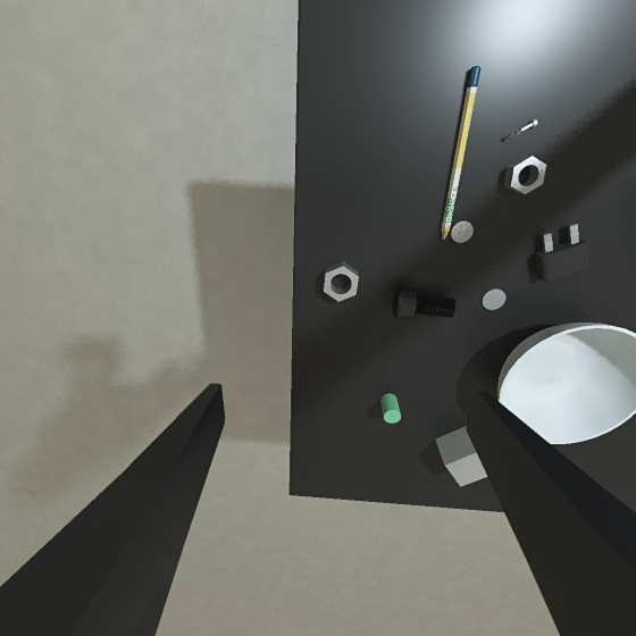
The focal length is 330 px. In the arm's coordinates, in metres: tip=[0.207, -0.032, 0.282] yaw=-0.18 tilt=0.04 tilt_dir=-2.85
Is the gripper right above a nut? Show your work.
Nut: at (344, 291)
Where the gripper would land: (340, 241)
Gap right in the picture ≈ 0.008 m
Gap up in the picture ≈ -0.047 m
Picture right, in the arm's axes = (cos(yaw), sin(yaw)) = (cos(-0.18), sin(-0.18)) = (0.984, -0.179)
Picture up, in the arm's axes = (-sin(yaw), cos(yaw)) = (0.179, 0.984)
Move = gap right × picture right + gap up × picture up = 0.008 × (0.984, -0.179) + (-0.047) × (0.179, 0.984) = (-0.001, -0.048) m
Target = tip + move = (0.207, -0.032) + (-0.001, -0.048) = (0.206, -0.080) m
Distance to move = √((-0.001)² + (-0.048)²) = 0.048 m
Lined up (within 0.02 m)? 0.048 ≥ 0.02, so no
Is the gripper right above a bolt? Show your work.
Bolt: at (420, 304)
Where the gripper would land: (340, 241)
Gap right in the picture ≈ 0.081 m
Gap up in the picture ≈ -0.054 m
Picture right, in the arm's axes = (cos(yaw), sin(yaw)) = (cos(-0.18), sin(-0.18)) = (0.984, -0.179)
Picture up, in the arm's axes = (-sin(yaw), cos(yaw)) = (0.179, 0.984)
Move = gap right × picture right + gap up × picture up = 0.081 × (0.984, -0.179) + (-0.054) × (0.179, 0.984) = (0.070, -0.068) m
Target = tip + move = (0.207, -0.032) + (0.070, -0.068) = (0.277, -0.100) m
Distance to move = √(0.070² + (-0.068)²) = 0.098 m
Lined up (within 0.02 m)? 0.098 ≥ 0.02, so no
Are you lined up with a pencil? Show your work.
Pencil: at (460, 148)
Where the gripper would land: (340, 241)
Gap right in the picture ≈ 0.097 m
Gap up in the picture ≈ 0.082 m
Picture right, in the arm's axes = (cos(yaw), sin(yaw)) = (cos(-0.18), sin(-0.18)) = (0.984, -0.179)
Picture up, in the arm's axes = (-sin(yaw), cos(yaw)) = (0.179, 0.984)
Move = gap right × picture right + gap up × picture up = 0.097 × (0.984, -0.179) + 0.082 × (0.179, 0.984) = (0.110, 0.063) m
Target = tip + move = (0.207, -0.032) + (0.110, 0.063) = (0.317, 0.031) m
Distance to move = √(0.110² + 0.063²) = 0.127 m
Lined up (within 0.02 m)? 0.127 ≥ 0.02, so no
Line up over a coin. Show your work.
Coin: at (461, 232)
Where the gripper would land: (340, 241)
Gap right in the picture ≈ 0.114 m
Gap up in the picture ≈ 0.013 m
Picture right, in the arm's axes = (cos(yaw), sin(yaw)) = (cos(-0.18), sin(-0.18)) = (0.984, -0.179)
Picture up, in the arm's axes = (-sin(yaw), cos(yaw)) = (0.179, 0.984)
Move = gap right × picture right + gap up × picture up = 0.114 × (0.984, -0.179) + 0.013 × (0.179, 0.984) = (0.115, -0.008) m
Target = tip + move = (0.207, -0.032) + (0.115, -0.008) = (0.322, -0.040) m
Distance to move = √(0.115² + (-0.008)²) = 0.115 m
Lined up already (within 0.02 m)? 0.115 ≥ 0.02, so no
